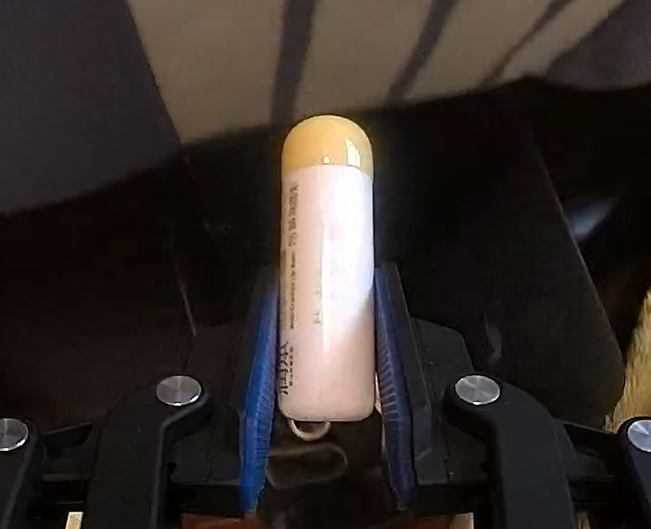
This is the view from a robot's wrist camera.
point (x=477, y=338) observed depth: 27 cm
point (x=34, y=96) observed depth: 16 cm
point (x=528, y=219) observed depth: 28 cm
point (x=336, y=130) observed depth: 13 cm
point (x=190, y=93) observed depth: 19 cm
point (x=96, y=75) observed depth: 16 cm
